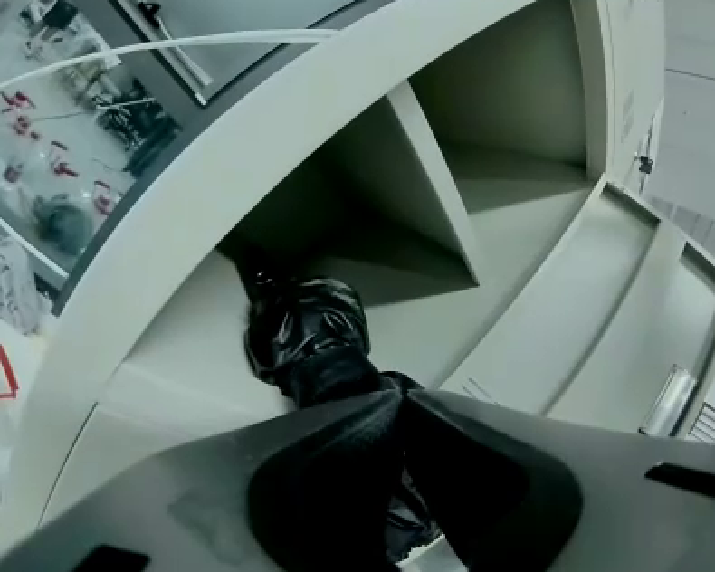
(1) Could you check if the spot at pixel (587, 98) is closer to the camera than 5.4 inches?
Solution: Nope.
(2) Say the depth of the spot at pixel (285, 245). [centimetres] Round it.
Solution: 53 centimetres.
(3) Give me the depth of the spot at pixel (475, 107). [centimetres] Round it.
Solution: 35 centimetres.
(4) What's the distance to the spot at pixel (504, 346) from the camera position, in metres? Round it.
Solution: 0.26 metres.
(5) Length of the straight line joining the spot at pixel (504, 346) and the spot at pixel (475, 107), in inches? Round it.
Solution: 14 inches.
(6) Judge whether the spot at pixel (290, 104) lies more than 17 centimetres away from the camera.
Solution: Nope.
